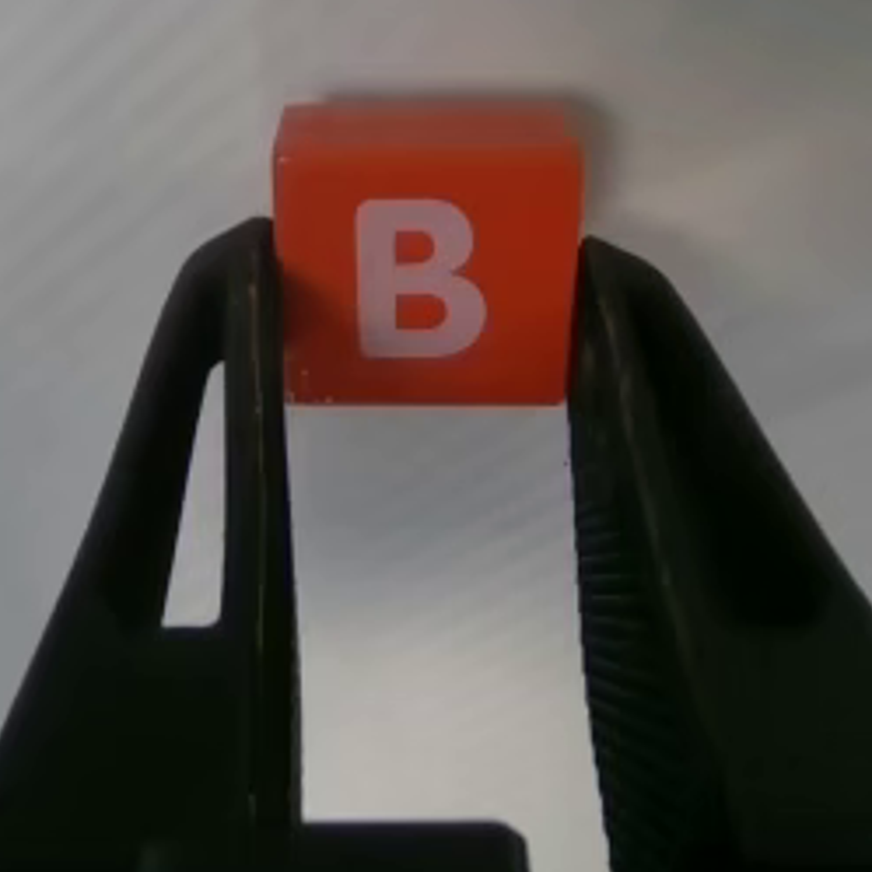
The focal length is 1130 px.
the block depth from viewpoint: 11.2 centimetres
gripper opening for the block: 3.0 centimetres
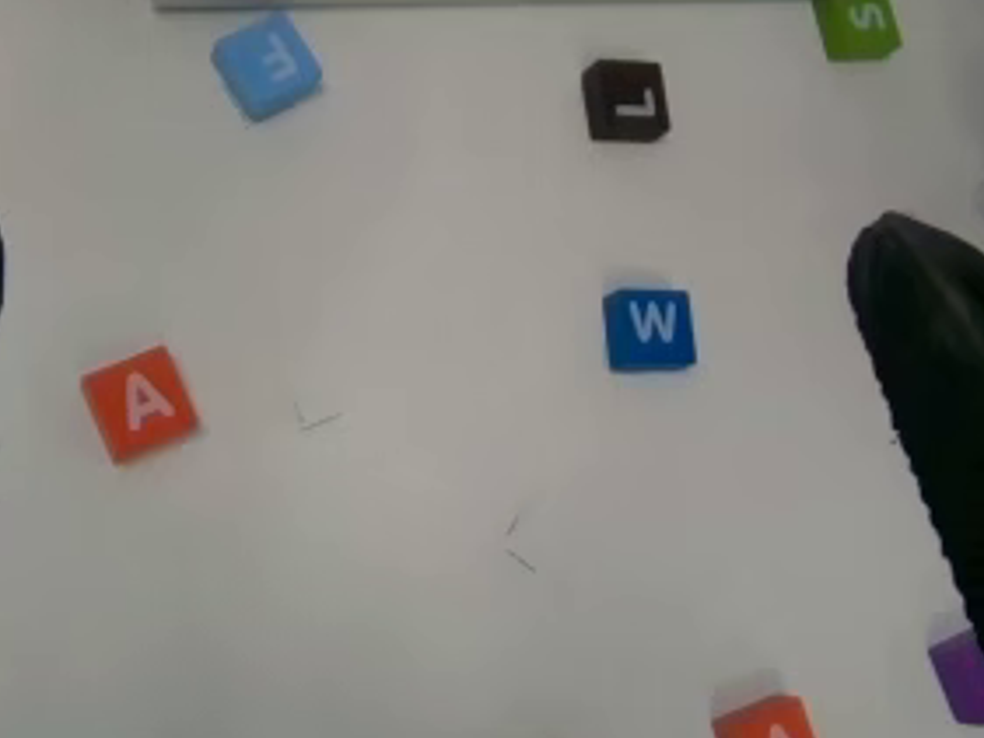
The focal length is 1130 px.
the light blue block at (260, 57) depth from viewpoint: 41.6 centimetres
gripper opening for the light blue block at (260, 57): 3.3 centimetres
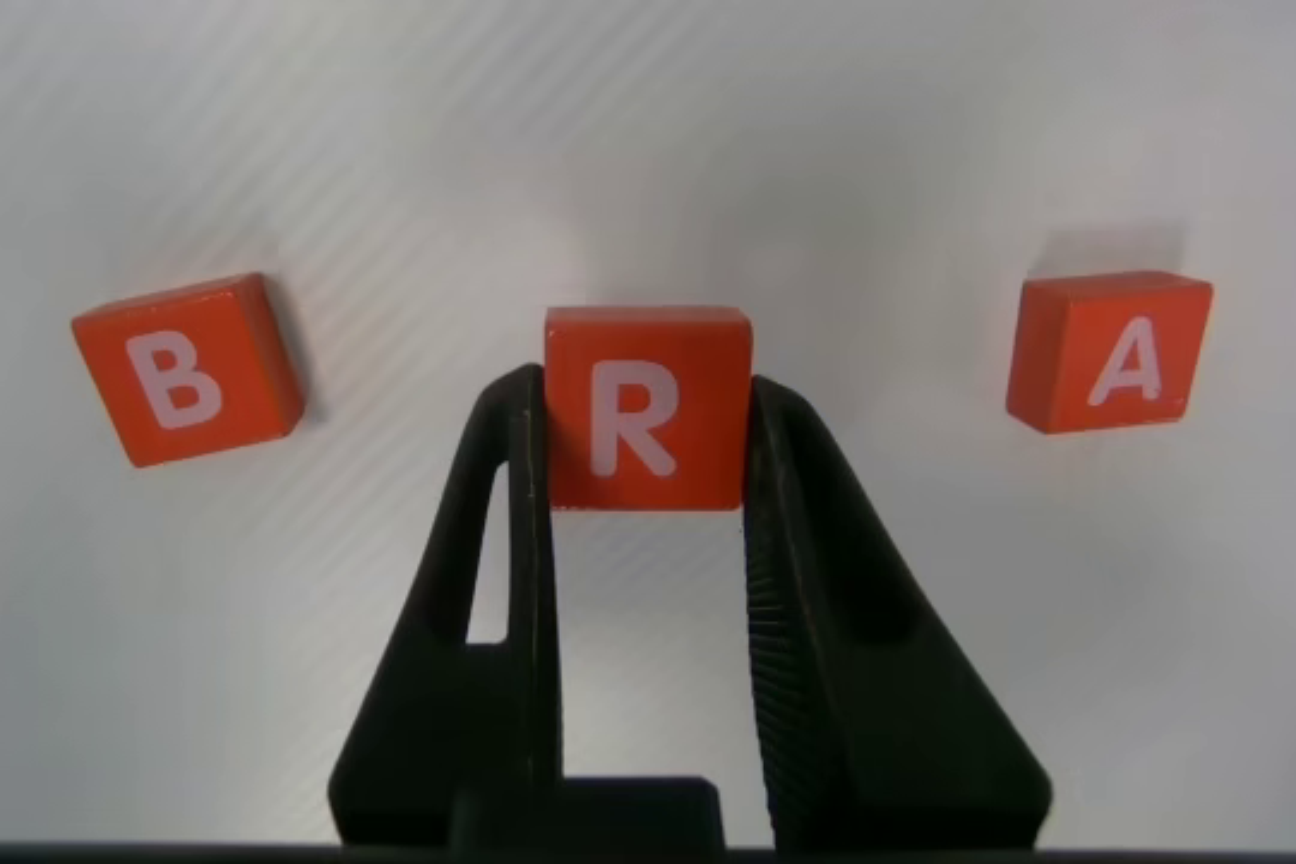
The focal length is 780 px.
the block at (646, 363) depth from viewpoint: 11.5 centimetres
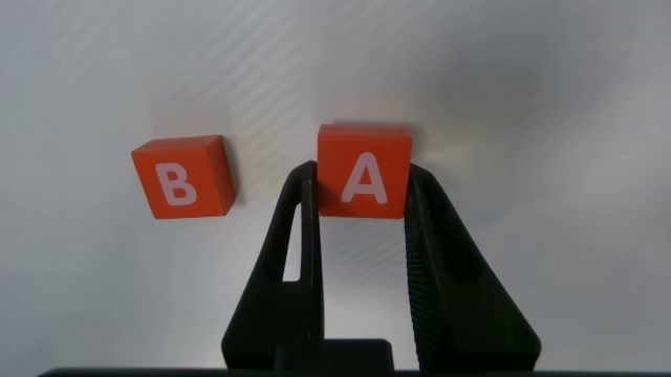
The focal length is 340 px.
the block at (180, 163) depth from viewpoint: 12.4 centimetres
